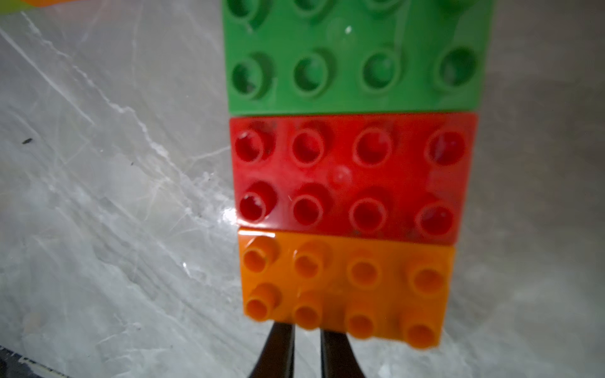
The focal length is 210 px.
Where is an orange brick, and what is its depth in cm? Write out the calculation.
Pixel: (343, 288)
Endpoints: (241, 280), (447, 299)
Apparent span = sqrt((447 - 241)^2 + (299 - 280)^2) = 207 px
Real span: about 6.2 cm
Depth = focal length * real span / apparent span = 210 * 6.2 / 207 = 6.3 cm
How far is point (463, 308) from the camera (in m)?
0.10
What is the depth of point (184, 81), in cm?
10.2
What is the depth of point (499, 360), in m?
0.10
